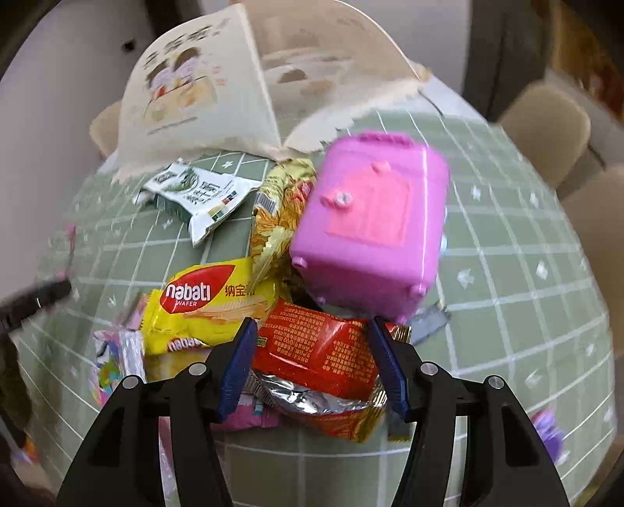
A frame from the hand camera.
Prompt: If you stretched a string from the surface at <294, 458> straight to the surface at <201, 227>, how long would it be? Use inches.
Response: 7 inches.

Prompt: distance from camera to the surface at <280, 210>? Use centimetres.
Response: 18 centimetres.

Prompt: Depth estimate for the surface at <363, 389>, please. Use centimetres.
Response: 10 centimetres.

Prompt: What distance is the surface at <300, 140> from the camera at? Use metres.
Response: 0.25 metres.

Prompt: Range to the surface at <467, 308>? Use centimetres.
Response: 15 centimetres.

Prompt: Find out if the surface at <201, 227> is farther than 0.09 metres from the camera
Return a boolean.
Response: True

